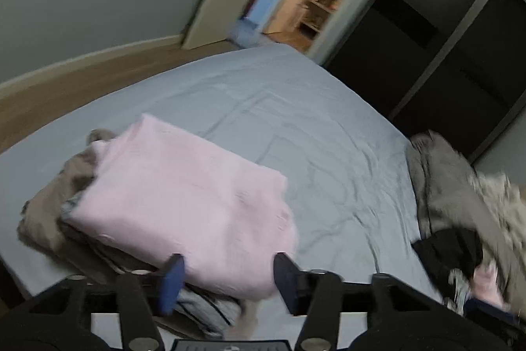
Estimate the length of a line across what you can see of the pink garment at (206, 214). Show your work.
Real size ≈ 23.7 cm
Edges: (96, 166), (292, 252)
Size in pixels = √((292 − 96)² + (252 − 166)²) = 214 px
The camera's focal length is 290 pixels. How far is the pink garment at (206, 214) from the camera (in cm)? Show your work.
Distance = focal length × real size / size in pixels = 290 × 23.7 / 214 = 32.1 cm
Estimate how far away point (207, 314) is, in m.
0.295
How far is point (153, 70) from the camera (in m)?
1.629
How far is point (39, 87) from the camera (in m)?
1.114
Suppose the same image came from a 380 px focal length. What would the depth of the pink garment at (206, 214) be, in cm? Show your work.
Distance = focal length × real size / size in pixels = 380 × 23.7 / 214 = 42.1 cm
